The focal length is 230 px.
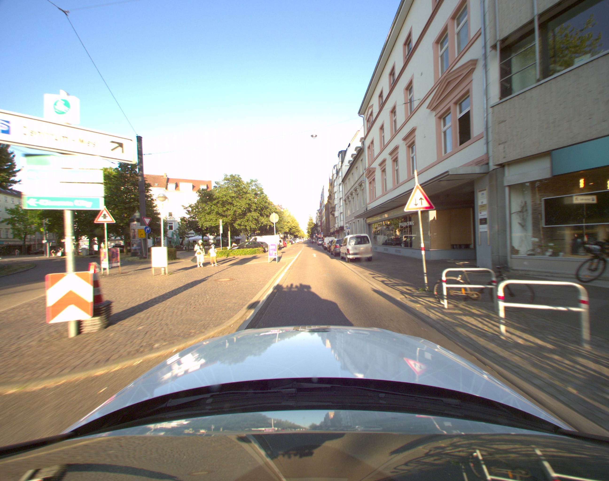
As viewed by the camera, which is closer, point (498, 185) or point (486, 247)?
point (498, 185)

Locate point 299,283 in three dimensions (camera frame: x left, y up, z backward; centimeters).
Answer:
(31, -155, -814)

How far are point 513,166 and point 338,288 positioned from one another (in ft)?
22.7

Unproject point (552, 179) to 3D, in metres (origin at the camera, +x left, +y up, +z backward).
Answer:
(-8.06, 1.96, -7.52)

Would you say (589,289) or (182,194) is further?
(182,194)

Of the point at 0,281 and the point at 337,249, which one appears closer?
the point at 0,281

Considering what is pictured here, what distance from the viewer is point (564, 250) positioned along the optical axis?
21.7ft

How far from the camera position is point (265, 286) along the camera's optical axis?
754 centimetres

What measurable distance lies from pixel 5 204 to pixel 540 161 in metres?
114

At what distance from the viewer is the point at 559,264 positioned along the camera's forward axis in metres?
6.58

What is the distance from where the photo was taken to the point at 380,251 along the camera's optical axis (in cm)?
2135

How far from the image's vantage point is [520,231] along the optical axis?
305 inches

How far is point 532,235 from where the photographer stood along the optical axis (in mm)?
7521

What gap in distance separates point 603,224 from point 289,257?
56.8 ft

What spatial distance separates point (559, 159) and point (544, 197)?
1.89m

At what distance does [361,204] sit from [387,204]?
13.1m

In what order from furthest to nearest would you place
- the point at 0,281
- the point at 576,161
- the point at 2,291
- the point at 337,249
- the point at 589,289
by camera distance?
the point at 337,249, the point at 0,281, the point at 2,291, the point at 576,161, the point at 589,289

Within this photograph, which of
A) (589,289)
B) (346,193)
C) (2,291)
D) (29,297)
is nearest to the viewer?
(589,289)

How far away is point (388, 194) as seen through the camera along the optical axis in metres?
19.1

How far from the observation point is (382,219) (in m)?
20.1

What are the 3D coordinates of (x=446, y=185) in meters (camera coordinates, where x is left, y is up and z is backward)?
(-6.10, 2.36, -10.10)

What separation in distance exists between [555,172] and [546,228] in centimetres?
210

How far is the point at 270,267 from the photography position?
12.4 meters
